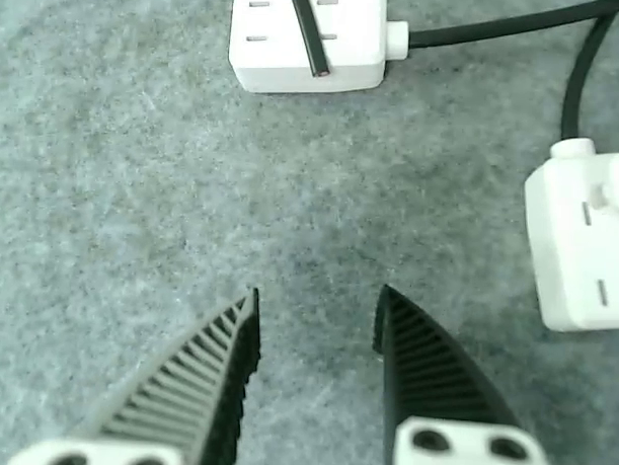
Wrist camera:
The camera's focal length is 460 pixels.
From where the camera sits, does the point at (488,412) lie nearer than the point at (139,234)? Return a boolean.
true
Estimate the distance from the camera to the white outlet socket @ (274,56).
14.6 centimeters
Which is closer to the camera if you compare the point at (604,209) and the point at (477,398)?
the point at (477,398)
